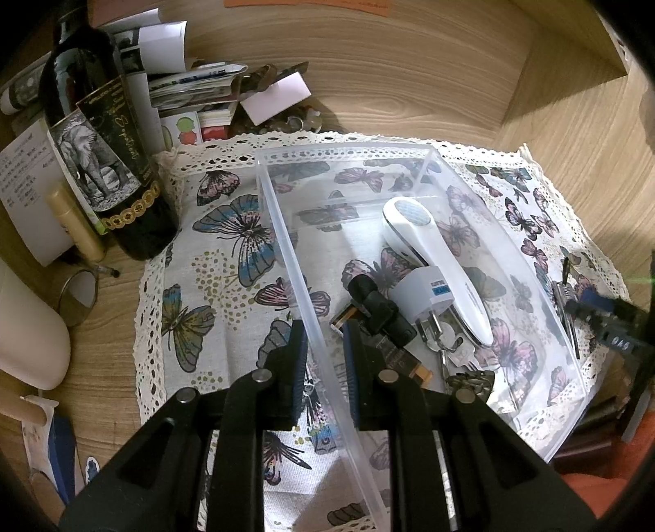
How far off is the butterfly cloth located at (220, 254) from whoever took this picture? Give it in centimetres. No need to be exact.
20
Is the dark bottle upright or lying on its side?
Upright.
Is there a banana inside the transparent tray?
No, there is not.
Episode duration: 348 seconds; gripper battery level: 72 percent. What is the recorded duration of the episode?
348 seconds.
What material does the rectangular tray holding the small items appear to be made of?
The tray appears to be made of clear plastic.
